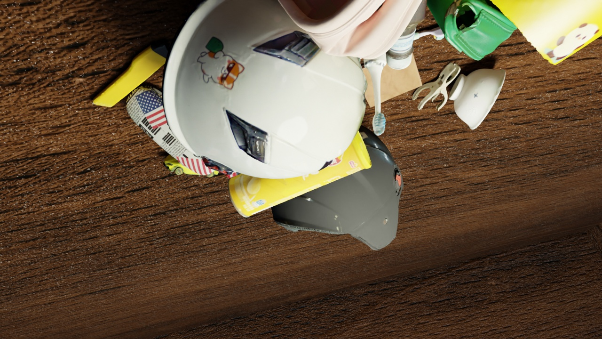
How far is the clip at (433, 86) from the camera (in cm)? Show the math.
Edge pixels: (412, 99), (457, 64)
True size parallel to the image plane ≈ 10.7 cm
Size in the image = √((457 - 412)² + (99 - 64)²) = 57 px
Focal length ≈ 430 px
Depth = focal length × true size / size in the image = 430 × 10.7 / 57 = 80.7 cm
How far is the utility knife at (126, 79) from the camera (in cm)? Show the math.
Edge pixels: (98, 105), (166, 46)
True size parallel to the image plane ≈ 12.2 cm
Size in the image = √((166 - 98)² + (105 - 46)²) = 90 px
Depth = focal length × true size / size in the image = 430 × 12.2 / 90 = 58.3 cm
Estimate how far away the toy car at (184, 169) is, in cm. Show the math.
Edge pixels: (165, 157), (216, 175)
True size parallel to the image plane ≈ 10.0 cm
Size in the image = √((216 - 165)² + (175 - 157)²) = 54 px
Depth = focal length × true size / size in the image = 430 × 10.0 / 54 = 79.6 cm
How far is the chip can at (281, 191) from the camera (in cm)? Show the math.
Edge pixels: (231, 200), (366, 146)
True size parallel to the image plane ≈ 22.1 cm
Size in the image = √((366 - 231)² + (200 - 146)²) = 145 px
Depth = focal length × true size / size in the image = 430 × 22.1 / 145 = 65.5 cm
